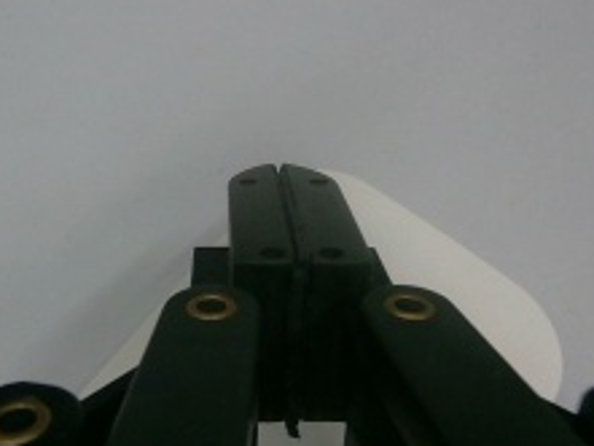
* **the point at <436, 313>/the point at <471, 30> farther from lens:** The point at <471, 30>
* **the point at <36, 280> depth beyond the point at <385, 415>:** 67 mm
* **the point at <124, 108> depth value:** 166 mm
* **farthest of the point at <334, 393> and the point at <151, 127>:** The point at <151, 127>
* **the point at <436, 313> → the point at <385, 415> length:** 15 mm
* **real distance the point at <36, 280> to the point at <151, 127>:** 54 mm
